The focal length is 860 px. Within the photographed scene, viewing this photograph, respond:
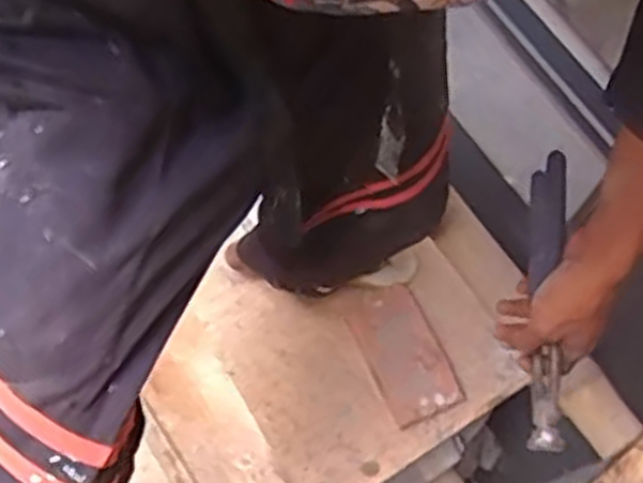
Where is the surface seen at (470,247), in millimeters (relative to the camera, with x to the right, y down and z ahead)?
(176, 8, 1007)

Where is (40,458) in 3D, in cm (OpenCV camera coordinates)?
(-15.6, 12.0, 47.7)

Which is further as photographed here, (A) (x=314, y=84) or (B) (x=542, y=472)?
(B) (x=542, y=472)

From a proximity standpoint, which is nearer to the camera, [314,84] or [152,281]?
[152,281]

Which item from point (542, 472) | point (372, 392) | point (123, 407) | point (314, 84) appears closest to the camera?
point (123, 407)

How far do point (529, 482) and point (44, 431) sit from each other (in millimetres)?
1599

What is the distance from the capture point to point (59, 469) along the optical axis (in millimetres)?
484

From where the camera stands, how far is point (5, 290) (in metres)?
0.464

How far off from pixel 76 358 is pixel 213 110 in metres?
0.170

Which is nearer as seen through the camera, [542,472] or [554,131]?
[554,131]

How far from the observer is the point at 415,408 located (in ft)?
3.661

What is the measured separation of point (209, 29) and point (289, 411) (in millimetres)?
740

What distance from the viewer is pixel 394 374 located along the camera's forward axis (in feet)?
3.651

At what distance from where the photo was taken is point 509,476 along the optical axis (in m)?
1.914

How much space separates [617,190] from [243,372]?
73.3 cm

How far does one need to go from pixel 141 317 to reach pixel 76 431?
75 mm

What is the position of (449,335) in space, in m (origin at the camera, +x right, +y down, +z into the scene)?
(0.183, 0.134, 1.213)

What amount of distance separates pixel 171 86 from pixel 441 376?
72.4 centimetres

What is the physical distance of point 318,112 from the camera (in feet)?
1.981

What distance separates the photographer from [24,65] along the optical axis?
460 millimetres

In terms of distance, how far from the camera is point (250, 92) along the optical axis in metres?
0.549

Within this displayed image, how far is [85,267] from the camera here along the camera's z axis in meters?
0.478

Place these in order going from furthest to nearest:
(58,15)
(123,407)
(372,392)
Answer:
(372,392), (123,407), (58,15)
